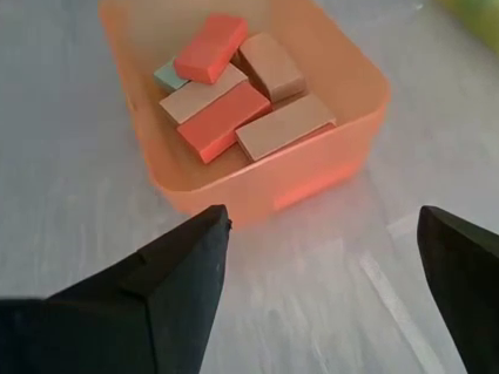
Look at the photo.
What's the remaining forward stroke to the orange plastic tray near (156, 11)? Around 20.4 cm to go.
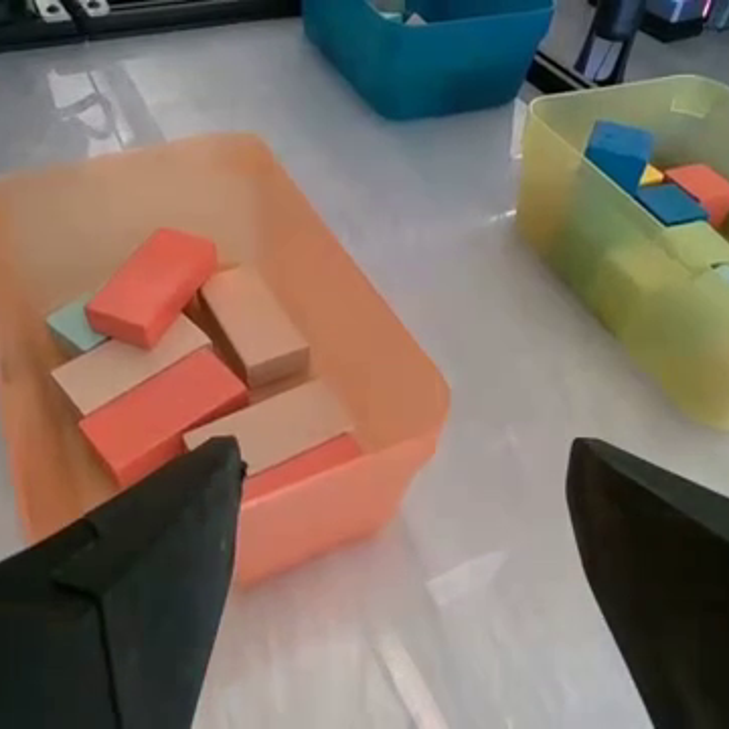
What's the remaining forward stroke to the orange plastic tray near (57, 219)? Around 18.9 cm to go.
